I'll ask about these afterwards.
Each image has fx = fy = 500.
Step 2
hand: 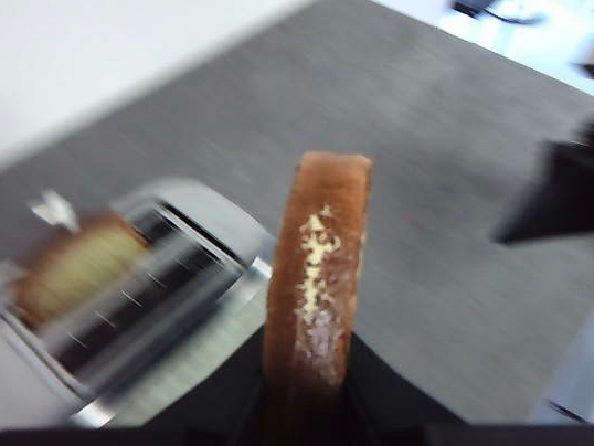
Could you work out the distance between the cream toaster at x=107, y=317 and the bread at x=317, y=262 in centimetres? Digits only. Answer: 35
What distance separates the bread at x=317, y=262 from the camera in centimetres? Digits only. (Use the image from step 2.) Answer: 9
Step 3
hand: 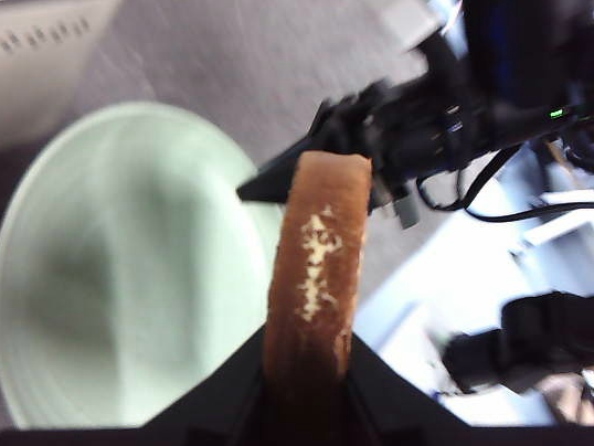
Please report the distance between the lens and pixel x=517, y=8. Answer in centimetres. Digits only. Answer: 25
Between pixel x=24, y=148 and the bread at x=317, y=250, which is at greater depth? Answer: pixel x=24, y=148
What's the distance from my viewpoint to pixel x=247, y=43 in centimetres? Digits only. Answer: 59
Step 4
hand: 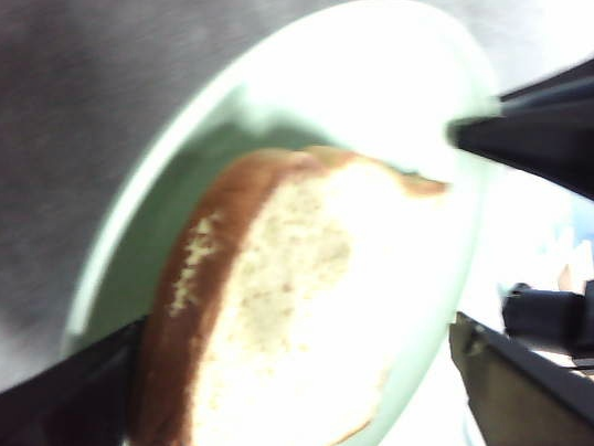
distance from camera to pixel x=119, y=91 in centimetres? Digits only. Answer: 24
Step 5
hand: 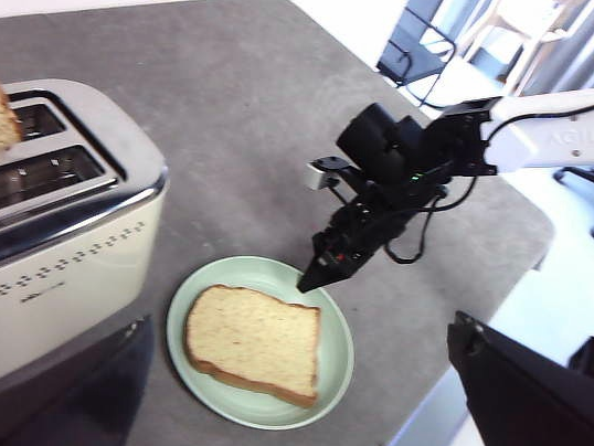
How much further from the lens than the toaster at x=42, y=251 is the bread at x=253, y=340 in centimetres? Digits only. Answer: 18
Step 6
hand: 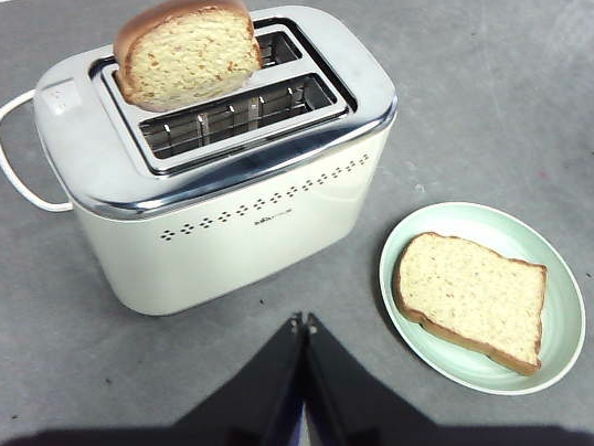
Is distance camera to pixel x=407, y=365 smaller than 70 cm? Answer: Yes.
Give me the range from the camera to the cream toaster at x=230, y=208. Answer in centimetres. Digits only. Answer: 35
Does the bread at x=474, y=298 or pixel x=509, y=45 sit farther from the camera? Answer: pixel x=509, y=45
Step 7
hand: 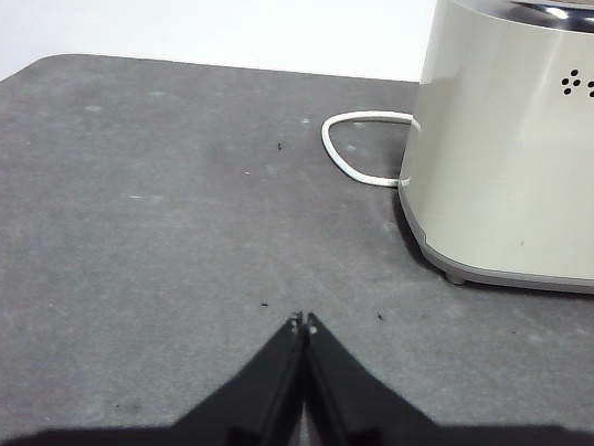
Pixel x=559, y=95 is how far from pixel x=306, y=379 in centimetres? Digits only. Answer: 23
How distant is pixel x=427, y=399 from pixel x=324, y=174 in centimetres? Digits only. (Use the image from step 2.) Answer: 5
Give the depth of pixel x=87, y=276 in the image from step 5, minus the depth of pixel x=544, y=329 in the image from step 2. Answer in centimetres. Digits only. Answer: -20
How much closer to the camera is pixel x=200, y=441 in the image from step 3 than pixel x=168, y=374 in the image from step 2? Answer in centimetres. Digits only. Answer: 33
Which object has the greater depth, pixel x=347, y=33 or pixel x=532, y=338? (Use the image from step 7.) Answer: pixel x=347, y=33
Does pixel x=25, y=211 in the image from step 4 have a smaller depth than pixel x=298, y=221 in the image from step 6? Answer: Yes.
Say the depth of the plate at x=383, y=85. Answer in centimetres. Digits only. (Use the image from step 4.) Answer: 18
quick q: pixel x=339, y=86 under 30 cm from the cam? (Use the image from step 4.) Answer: Yes.
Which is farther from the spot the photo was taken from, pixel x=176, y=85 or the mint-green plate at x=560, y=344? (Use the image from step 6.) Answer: mint-green plate at x=560, y=344
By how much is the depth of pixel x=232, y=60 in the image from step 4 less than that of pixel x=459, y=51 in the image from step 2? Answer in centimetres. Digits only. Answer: 71
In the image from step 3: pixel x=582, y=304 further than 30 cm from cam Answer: Yes.
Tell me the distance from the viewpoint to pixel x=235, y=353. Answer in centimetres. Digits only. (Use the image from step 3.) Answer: 11
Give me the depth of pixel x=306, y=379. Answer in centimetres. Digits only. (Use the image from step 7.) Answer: 11
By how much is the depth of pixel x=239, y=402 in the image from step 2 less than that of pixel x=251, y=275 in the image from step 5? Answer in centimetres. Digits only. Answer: 51
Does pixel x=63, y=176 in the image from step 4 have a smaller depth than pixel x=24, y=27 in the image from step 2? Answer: Yes.
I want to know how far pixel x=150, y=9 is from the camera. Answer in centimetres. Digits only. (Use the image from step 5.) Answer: 93
